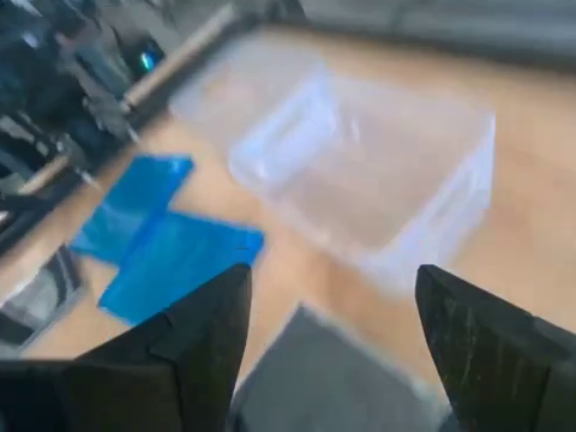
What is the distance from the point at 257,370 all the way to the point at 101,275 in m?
0.282

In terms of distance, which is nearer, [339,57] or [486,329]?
[486,329]

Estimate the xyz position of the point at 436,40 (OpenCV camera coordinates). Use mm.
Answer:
(168, -199, 431)

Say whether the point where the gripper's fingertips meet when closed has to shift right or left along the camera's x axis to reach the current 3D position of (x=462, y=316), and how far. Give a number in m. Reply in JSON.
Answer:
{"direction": "right", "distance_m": 0.023}

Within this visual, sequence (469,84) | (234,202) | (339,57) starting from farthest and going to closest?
(339,57)
(234,202)
(469,84)

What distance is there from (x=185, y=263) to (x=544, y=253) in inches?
12.86

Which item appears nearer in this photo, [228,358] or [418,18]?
[228,358]

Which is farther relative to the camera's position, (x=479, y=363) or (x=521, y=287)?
(x=521, y=287)

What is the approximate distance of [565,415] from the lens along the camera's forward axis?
5.6cm

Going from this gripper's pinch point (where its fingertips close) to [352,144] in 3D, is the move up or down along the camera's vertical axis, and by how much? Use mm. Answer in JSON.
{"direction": "up", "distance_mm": 95}

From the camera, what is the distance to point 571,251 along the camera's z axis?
25.0cm

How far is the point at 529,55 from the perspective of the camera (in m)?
0.357

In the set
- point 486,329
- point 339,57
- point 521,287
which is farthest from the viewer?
point 339,57

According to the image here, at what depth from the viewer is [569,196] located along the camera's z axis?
27.2 centimetres

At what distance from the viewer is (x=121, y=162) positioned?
2.164ft

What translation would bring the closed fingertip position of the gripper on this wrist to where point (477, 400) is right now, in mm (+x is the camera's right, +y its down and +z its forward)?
(24, 20, -30)

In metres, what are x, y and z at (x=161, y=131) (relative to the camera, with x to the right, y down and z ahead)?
(-0.212, -0.142, 0.660)

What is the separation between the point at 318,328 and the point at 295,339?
21mm

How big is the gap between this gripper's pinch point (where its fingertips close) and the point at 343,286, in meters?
0.217

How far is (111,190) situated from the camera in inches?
23.49

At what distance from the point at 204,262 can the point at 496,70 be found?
35.3 centimetres

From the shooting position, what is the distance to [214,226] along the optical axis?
429 mm

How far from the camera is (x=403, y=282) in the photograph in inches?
11.63

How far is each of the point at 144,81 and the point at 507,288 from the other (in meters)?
0.780

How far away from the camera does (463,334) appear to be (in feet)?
0.271

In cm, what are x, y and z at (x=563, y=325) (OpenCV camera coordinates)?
(16.8, 6.7, 22.9)

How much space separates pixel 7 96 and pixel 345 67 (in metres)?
0.411
